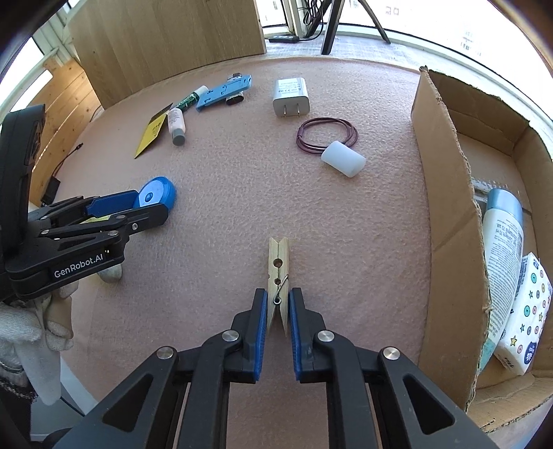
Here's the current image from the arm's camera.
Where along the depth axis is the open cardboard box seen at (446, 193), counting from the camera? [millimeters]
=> 99 millimeters
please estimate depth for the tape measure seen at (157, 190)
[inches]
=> 6.7 inches
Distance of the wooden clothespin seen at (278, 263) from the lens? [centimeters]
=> 13.2 centimeters
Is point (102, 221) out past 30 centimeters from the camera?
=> No
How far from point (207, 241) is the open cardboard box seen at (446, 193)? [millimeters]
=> 171 millimeters
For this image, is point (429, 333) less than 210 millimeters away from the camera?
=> Yes
